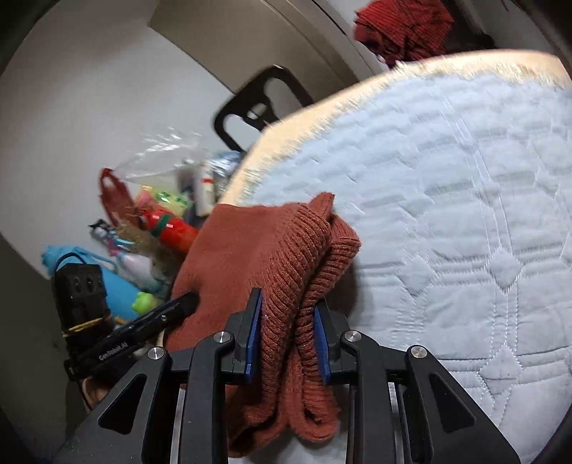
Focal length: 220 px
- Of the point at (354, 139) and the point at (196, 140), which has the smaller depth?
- The point at (354, 139)
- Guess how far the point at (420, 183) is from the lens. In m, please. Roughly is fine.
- Around 0.15m
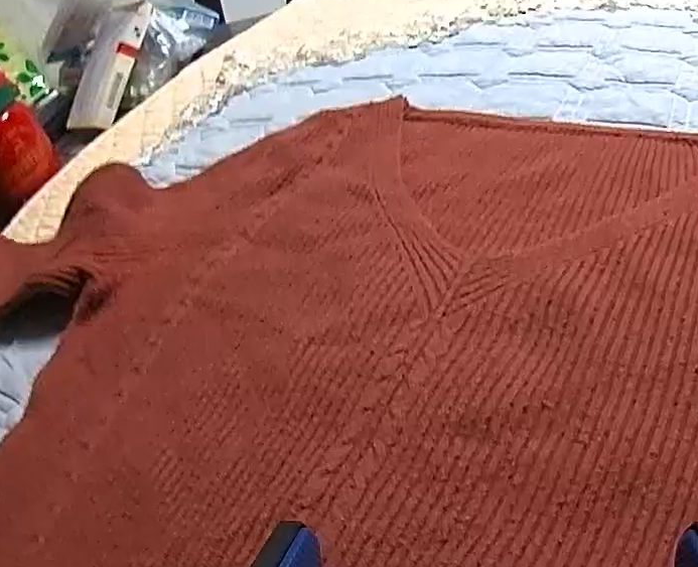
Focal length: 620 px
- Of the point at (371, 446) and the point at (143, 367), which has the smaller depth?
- The point at (371, 446)
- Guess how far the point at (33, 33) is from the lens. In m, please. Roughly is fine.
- Around 0.60m
